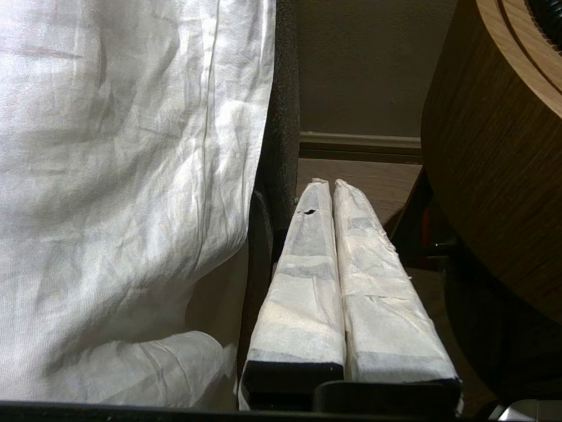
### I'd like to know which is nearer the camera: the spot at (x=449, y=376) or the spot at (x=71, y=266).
The spot at (x=449, y=376).

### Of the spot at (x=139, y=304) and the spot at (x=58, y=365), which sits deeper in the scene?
The spot at (x=139, y=304).

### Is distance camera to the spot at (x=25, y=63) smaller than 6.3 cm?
No.

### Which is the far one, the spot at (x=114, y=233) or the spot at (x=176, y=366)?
The spot at (x=176, y=366).

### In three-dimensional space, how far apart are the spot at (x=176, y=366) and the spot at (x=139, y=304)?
4.8 cm.

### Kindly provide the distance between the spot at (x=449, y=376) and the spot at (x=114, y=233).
14.9 cm.

